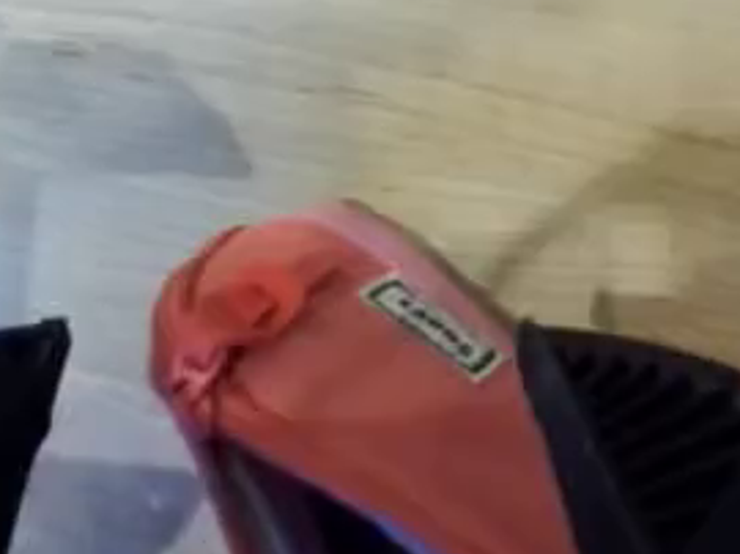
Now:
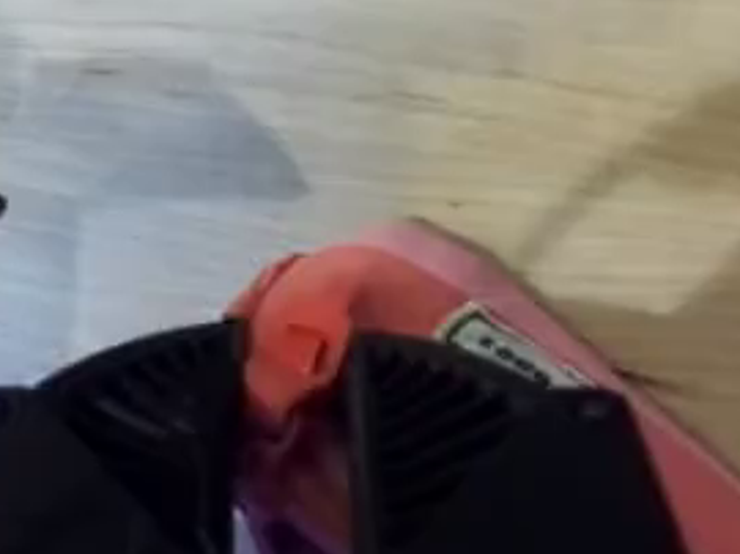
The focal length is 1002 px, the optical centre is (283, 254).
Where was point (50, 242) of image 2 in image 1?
[10, 209]
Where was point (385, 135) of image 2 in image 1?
[324, 124]
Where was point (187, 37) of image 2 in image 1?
[150, 26]
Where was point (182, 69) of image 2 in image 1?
[143, 55]
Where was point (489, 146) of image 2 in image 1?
[416, 139]
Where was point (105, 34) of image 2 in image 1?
[74, 19]
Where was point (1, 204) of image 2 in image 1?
out of view
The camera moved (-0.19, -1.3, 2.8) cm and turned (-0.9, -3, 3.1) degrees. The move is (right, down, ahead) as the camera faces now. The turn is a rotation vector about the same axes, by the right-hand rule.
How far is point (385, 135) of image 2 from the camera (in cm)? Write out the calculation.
Match in image 1: (324, 124)
Lens distortion: small
Corrected for the turn = (324, 124) rotated by (0.9, 3, -3.1) degrees = (369, 104)
Shift in y = 104 - 135 = -31 px
Pixels from centre = 104 - 254 = -150 px
Depth = (focal length * move down - pixels from centre * move ahead) / shift = (1002 * (-1.3) - (-150) * 2.8) / (-31) = (-1302.6 - (-420)) / (-31) = -882.6 / (-31) = 28.5 cm
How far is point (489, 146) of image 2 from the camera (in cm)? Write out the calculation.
Match in image 1: (416, 139)
Lens distortion: small
Corrected for the turn = (416, 139) rotated by (0.9, 3, -3.1) degrees = (463, 113)
Shift in y = 113 - 146 = -33 px
Pixels from centre = 113 - 254 = -141 px
Depth = (focal length * move down - pixels from centre * move ahead) / shift = (1002 * (-1.3) - (-141) * 2.8) / (-33) = (-1302.6 - (-394.8)) / (-33) = -907.8 / (-33) = 27.5 cm
